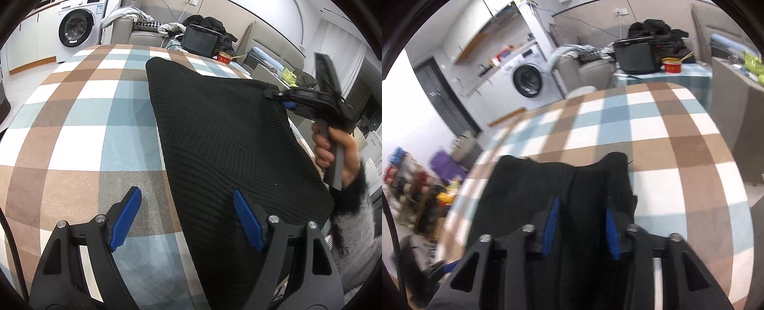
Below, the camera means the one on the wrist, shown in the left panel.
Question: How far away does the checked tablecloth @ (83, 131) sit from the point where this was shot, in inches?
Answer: The depth is 6.1in.

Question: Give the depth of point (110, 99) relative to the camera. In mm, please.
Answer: I'd say 207mm.

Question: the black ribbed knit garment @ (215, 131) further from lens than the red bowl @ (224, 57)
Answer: No.

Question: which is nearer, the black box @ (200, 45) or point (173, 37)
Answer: The black box @ (200, 45) is nearer the lens.

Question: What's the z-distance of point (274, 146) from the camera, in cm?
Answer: Roughly 20.5cm.

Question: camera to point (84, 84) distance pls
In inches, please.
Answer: Looks like 8.4in.

